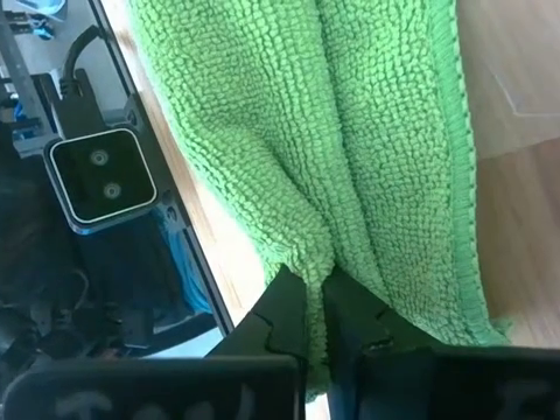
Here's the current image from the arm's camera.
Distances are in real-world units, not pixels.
The estimated distance from pixel (100, 166) to pixel (333, 133) is 13.7 cm.
Along the viewing axis, pixel (159, 173) lies beyond pixel (414, 302) by 9.9 cm.
In this image, pixel (342, 273) is behind pixel (288, 344) by roughly 3.3 cm.
Pixel (100, 166) appears at a camera distance of 18.6 cm.
The distance from the camera to pixel (333, 133) is 9.7 cm.
The camera depth at pixel (352, 174) is 10.4 cm.
